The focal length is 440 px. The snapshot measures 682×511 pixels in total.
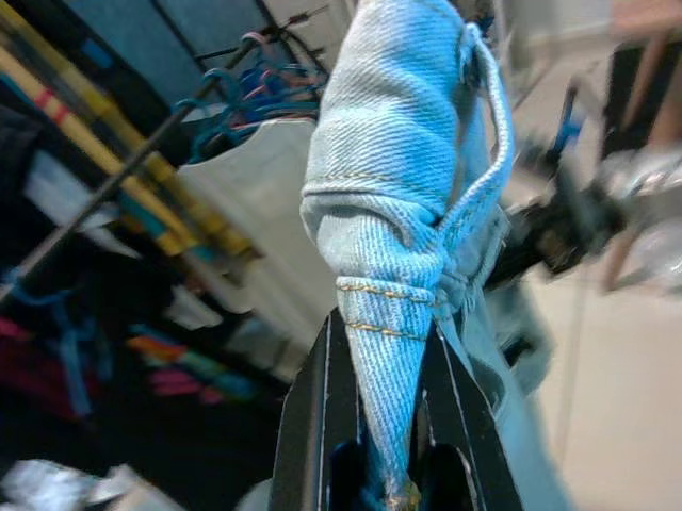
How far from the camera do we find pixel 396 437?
0.224 feet

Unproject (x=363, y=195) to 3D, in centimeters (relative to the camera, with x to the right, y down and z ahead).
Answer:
(0.3, -1.1, 8.2)

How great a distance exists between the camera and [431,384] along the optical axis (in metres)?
0.072

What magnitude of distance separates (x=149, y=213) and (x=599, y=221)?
2.175 feet

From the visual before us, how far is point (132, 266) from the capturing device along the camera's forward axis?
74.0 cm

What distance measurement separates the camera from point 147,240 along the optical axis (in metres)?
0.772

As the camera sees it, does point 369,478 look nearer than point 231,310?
Yes

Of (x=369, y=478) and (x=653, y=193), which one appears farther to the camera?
(x=653, y=193)

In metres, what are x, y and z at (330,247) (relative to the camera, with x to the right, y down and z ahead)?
(-0.003, -0.001, 0.084)

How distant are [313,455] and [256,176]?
79.2cm

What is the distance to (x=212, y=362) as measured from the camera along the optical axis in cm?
78.6

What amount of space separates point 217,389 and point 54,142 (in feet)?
1.545

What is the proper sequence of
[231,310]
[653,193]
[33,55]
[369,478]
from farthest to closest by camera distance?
[231,310], [33,55], [653,193], [369,478]

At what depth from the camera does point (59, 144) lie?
0.594m

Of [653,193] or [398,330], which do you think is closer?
[398,330]

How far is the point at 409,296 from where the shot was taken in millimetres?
73

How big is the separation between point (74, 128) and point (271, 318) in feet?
1.746

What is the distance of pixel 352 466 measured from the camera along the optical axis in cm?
6.6

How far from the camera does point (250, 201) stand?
2.739 ft

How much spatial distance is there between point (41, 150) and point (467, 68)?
64.2 centimetres

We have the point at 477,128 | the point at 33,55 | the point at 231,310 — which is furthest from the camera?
the point at 231,310

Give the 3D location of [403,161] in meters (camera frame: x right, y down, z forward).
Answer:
(0.011, -0.018, 0.084)

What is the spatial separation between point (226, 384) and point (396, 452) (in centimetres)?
79.3
